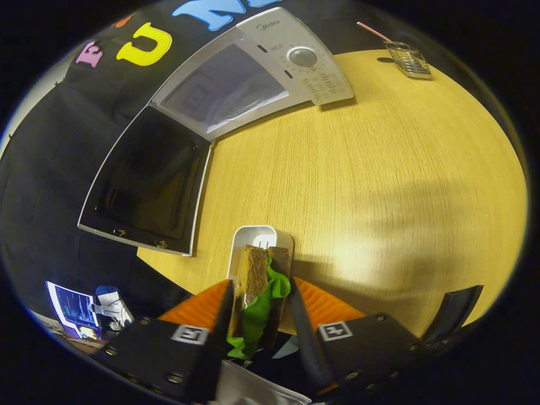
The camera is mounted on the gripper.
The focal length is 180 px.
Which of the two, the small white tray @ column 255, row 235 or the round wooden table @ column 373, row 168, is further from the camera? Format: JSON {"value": "small white tray"}
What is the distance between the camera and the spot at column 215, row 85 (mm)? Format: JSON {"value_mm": 301}
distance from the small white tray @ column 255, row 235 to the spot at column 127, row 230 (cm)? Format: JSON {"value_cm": 22.0}
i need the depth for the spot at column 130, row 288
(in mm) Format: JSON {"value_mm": 812}
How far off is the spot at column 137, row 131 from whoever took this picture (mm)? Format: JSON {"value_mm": 287}
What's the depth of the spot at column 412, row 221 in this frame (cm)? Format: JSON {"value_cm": 16.0}
